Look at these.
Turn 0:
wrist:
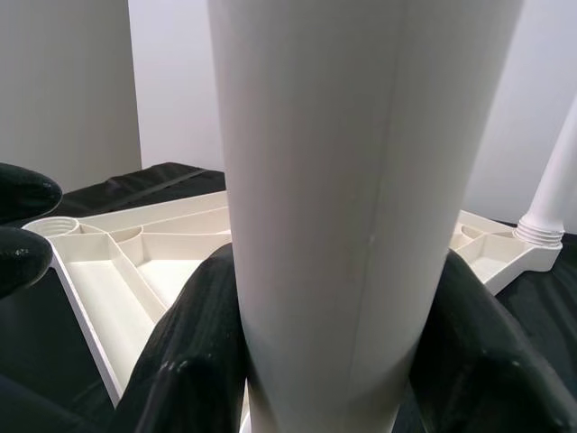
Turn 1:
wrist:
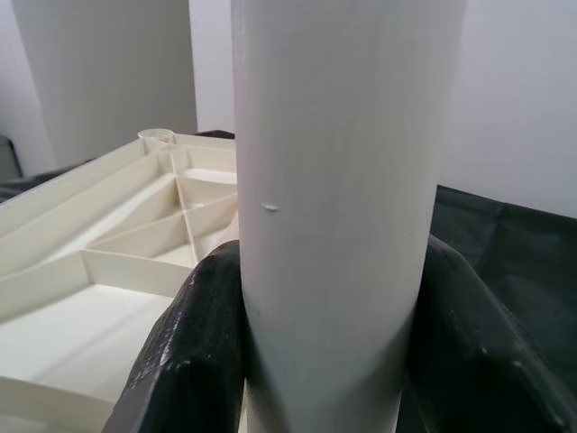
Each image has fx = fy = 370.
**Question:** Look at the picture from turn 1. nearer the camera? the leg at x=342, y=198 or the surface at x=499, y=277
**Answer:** the leg at x=342, y=198

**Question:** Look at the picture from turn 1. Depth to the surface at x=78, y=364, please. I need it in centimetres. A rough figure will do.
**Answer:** 24 cm

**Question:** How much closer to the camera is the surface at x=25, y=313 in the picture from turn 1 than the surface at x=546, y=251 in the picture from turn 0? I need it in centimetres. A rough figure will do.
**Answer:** 14 cm

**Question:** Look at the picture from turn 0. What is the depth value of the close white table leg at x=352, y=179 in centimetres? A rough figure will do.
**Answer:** 5 cm

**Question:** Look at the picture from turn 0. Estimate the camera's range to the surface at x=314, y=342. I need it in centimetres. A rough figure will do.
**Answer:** 6 cm

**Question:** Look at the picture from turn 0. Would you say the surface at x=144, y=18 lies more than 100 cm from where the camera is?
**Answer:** no

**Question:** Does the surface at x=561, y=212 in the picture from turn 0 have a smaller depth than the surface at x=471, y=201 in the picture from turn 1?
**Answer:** yes

